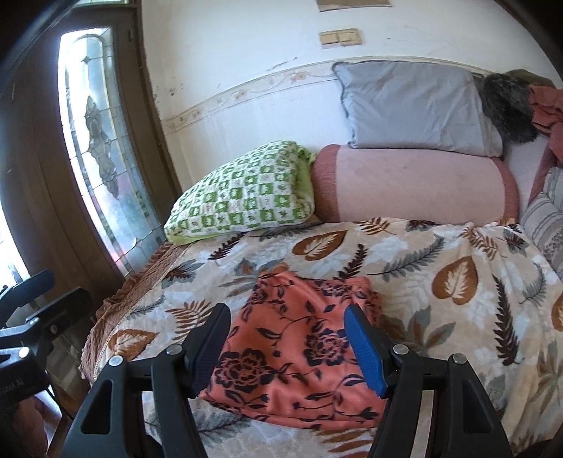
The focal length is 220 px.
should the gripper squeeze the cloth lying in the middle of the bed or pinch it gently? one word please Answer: pinch
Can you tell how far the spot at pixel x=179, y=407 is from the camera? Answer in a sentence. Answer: Along the camera's viewing axis, the spot at pixel x=179, y=407 is 4.8 cm out.
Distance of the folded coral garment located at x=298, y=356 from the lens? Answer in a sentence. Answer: The depth of the folded coral garment located at x=298, y=356 is 27.4 cm.
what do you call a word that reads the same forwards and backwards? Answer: it's called a palindrome, like 'level'.
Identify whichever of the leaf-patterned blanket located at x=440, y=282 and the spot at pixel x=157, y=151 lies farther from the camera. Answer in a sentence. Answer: Checking the leaf-patterned blanket located at x=440, y=282 against the spot at pixel x=157, y=151, the farther from the camera turns out to be the spot at pixel x=157, y=151.
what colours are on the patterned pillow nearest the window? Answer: green and white
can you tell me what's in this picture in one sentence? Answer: a robot's dark gripper arms reach over a bed with a leaf-patterned cover, a coral floral cloth lying on it, and several pillows and cushions near the wall and a leaded glass window.
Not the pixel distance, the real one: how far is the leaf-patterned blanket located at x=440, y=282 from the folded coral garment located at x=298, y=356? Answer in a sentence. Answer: The distance of the leaf-patterned blanket located at x=440, y=282 from the folded coral garment located at x=298, y=356 is about 33.4 cm.
